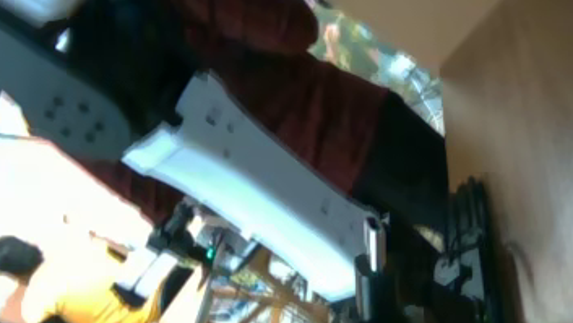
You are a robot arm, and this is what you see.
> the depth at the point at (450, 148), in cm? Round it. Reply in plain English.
The distance between the lens and the point at (450, 148) is 71 cm.
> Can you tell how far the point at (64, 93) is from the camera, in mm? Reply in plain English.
The point at (64, 93) sits 311 mm from the camera.
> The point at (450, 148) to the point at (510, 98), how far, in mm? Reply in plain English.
A straight line from the point at (450, 148) to the point at (510, 98) would be 118 mm long.
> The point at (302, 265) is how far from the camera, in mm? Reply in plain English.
The point at (302, 265) has a depth from the camera of 414 mm.
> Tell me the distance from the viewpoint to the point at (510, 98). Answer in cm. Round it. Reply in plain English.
The point at (510, 98) appears at a camera distance of 63 cm.
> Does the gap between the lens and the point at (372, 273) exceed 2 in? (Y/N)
Y
